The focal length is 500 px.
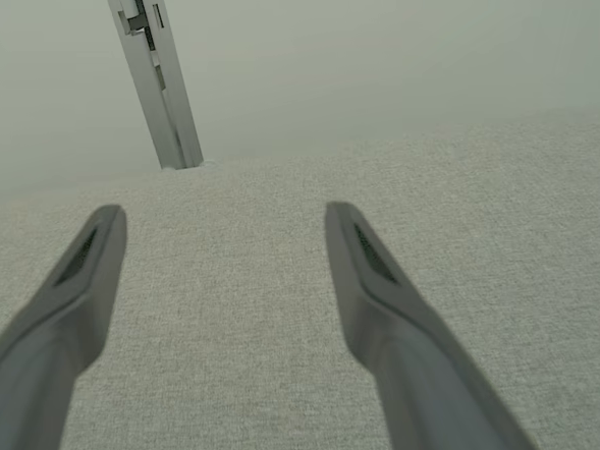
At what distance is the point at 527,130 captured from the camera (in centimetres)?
48.2

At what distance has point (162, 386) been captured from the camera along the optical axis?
0.270m

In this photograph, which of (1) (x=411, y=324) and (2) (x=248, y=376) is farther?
(2) (x=248, y=376)

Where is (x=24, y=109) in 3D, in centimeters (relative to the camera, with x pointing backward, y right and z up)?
(-74.4, -44.5, 18.7)

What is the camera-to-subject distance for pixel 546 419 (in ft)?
0.801

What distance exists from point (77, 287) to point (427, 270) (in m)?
0.269

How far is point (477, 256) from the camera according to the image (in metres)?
0.334

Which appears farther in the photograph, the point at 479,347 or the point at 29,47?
the point at 29,47

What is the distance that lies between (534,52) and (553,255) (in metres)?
0.542

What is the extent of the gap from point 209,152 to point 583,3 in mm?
569

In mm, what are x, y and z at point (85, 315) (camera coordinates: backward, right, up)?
(-80, -35, -15)

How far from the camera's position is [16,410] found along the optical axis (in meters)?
0.061

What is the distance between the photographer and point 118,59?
71.5 centimetres

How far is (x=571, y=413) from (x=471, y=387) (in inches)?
7.99

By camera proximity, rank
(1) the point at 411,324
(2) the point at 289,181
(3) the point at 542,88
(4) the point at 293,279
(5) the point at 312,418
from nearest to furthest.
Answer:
(1) the point at 411,324, (5) the point at 312,418, (4) the point at 293,279, (2) the point at 289,181, (3) the point at 542,88

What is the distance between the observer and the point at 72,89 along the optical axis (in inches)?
28.87

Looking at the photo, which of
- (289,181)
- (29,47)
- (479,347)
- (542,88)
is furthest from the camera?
(542,88)

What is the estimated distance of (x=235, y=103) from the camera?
768 mm

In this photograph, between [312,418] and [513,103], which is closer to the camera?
[312,418]

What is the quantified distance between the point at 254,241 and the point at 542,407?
0.635 feet

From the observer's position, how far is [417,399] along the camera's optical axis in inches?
2.95

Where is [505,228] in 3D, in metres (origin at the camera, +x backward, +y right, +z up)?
(-0.355, 0.131, -0.001)

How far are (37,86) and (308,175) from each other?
532mm
